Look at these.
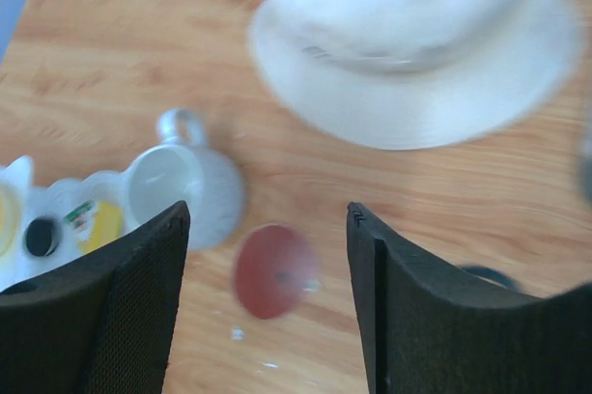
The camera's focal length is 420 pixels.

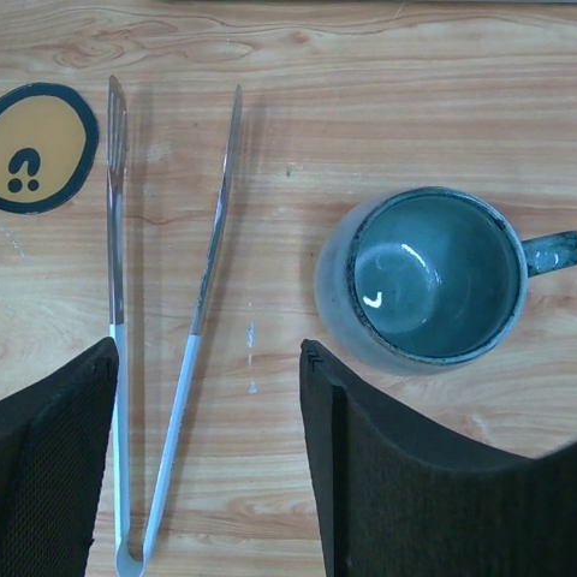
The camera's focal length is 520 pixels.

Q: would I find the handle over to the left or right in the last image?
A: right
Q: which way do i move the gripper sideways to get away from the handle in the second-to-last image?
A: right
